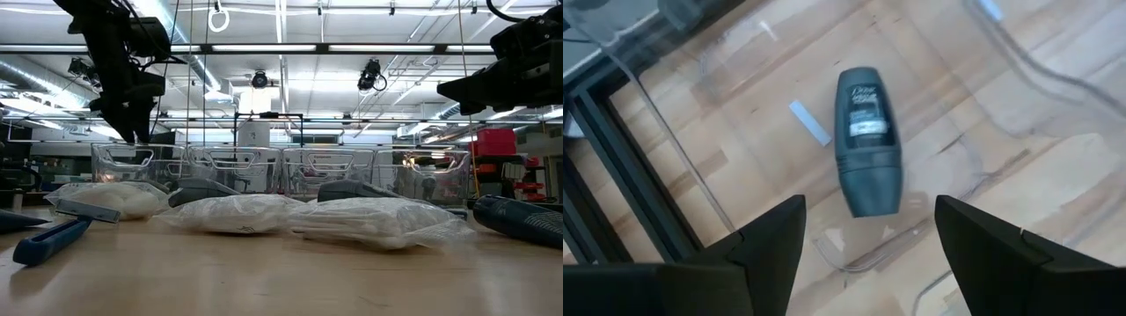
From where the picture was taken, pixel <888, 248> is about 22.1 centimetres away.
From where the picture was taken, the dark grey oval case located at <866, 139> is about 18.6 centimetres away.
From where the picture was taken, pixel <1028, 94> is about 22.5 centimetres away.
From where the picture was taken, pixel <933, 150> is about 22.6 centimetres away.
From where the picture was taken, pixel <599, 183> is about 23.5 centimetres away.
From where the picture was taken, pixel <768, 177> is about 23.1 centimetres away.
